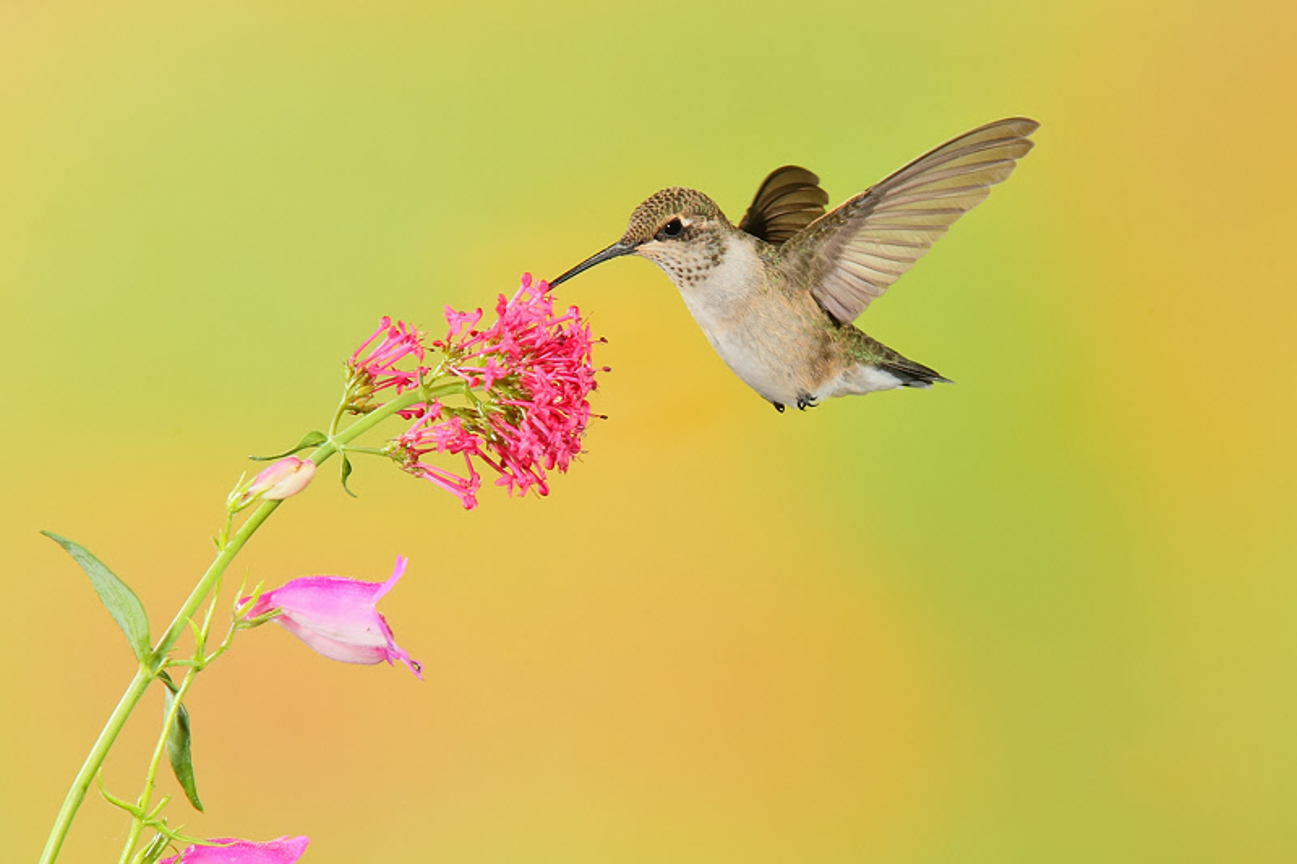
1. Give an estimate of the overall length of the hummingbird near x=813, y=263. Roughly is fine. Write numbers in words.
Eleven centimetres
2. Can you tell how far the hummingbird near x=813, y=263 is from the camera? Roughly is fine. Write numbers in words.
Forty-three centimetres
